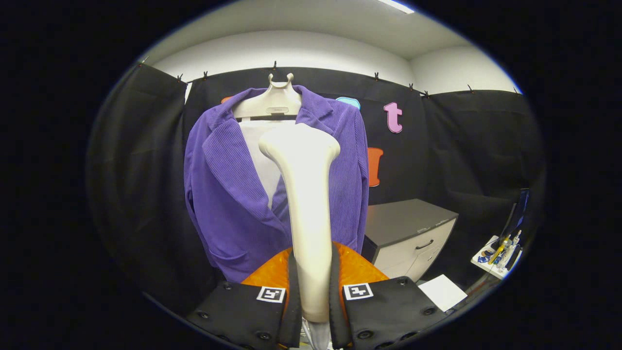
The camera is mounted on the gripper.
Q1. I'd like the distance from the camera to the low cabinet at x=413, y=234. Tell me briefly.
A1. 43.6 centimetres or so.

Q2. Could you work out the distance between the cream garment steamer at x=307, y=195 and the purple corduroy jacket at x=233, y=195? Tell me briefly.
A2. Roughly 20.5 centimetres in a straight line.

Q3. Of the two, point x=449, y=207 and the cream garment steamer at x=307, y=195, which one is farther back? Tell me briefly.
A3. Point x=449, y=207 is more distant.

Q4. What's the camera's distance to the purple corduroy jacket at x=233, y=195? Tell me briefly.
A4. Around 26.4 centimetres.

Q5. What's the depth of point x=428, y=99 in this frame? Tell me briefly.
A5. 105.4 centimetres.

